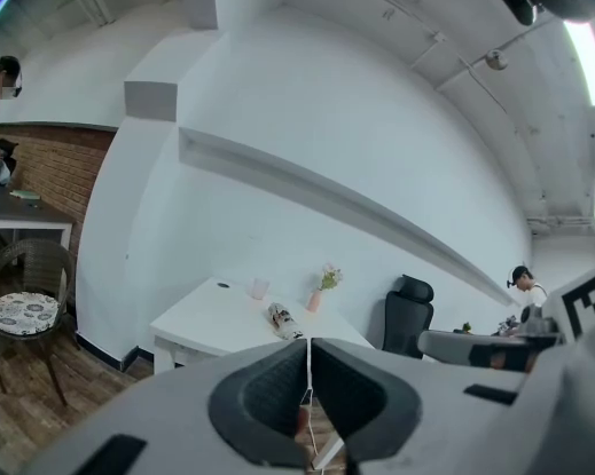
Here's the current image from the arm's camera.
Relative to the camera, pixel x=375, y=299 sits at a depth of 45 in.
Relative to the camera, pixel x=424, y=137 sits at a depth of 42 in.
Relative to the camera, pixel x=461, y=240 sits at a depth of 45 in.
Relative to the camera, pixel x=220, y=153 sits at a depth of 37 in.
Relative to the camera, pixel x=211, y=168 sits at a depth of 37 in.
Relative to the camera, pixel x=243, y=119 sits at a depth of 32 in.
